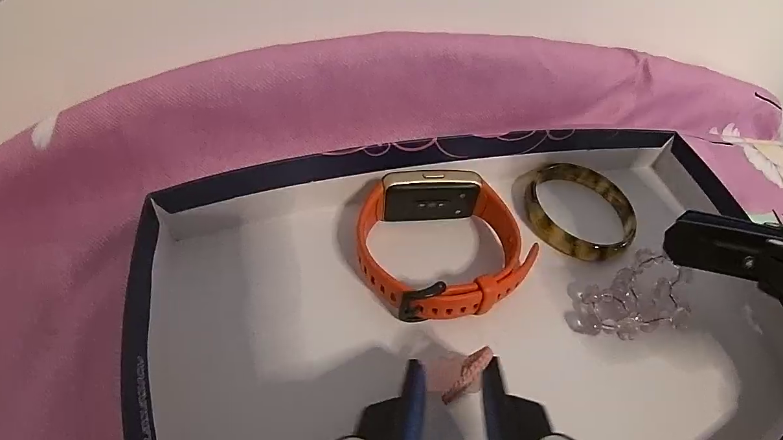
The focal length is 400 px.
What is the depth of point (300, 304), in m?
0.14
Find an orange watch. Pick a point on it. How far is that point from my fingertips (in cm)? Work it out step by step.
Where the fingertips would meet: pixel (449, 373), depth ≈ 13.1 cm
Orange watch: pixel (406, 195), depth ≈ 16.2 cm
Forward = object depth − fingertip depth = 16.2 − 13.1 = 3.1 cm
Right of the fingertips ≈ -1.8 cm
Down from the fingertips ≈ -6.5 cm
Total distance = √(forward² + right² + down²) = √(3.1² + (-1.8)² + (-6.5)²) = 7.4 cm
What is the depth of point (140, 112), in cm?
15.7
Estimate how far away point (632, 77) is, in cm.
27.6
